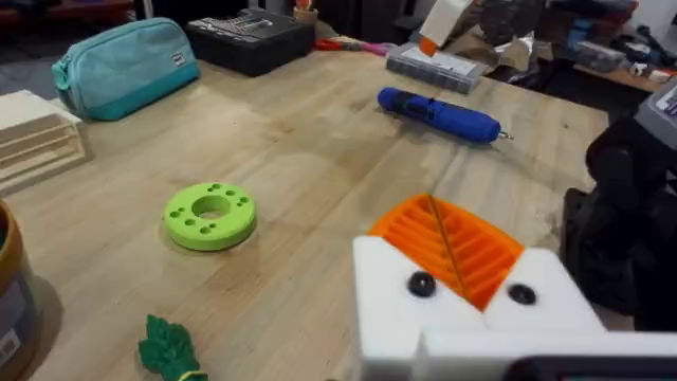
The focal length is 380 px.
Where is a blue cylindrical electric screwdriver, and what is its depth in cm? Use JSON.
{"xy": [439, 114], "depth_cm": 61.4}
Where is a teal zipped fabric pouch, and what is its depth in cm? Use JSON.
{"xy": [125, 65], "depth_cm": 53.7}
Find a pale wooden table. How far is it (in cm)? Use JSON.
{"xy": [307, 168], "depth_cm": 50.1}
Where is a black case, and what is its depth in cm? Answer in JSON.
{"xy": [254, 39], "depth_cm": 69.2}
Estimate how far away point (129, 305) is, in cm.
31.4
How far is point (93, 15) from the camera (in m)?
1.36
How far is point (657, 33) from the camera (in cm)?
157.6
